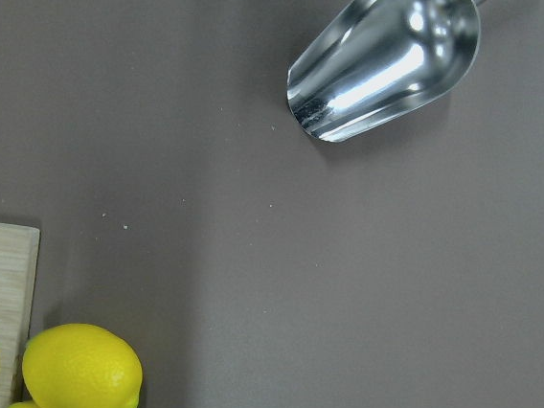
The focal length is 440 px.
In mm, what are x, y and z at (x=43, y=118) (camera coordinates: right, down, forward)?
(-183, -69, 358)

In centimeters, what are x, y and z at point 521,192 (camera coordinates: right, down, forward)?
(20.6, -0.9, 36.3)

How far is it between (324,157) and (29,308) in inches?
10.42

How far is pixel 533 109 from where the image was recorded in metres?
0.363

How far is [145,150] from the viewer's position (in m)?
0.360

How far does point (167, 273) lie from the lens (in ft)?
1.181

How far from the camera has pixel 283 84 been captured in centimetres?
36.1

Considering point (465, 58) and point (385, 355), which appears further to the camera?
point (385, 355)

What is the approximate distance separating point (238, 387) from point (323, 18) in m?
0.309

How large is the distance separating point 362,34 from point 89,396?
327 mm

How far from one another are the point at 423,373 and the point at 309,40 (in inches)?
11.38

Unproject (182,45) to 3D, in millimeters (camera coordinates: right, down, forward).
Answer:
(-72, -127, 360)

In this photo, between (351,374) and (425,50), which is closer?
(425,50)

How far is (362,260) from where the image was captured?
1.186 feet

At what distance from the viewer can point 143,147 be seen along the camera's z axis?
36.0cm

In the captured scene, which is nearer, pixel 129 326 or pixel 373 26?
pixel 373 26

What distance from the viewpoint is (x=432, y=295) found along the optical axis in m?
0.362

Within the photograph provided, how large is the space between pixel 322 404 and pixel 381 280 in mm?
114

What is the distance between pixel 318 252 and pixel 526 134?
7.76 inches

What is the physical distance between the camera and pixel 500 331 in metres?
0.363

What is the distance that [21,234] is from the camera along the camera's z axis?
1.128 feet
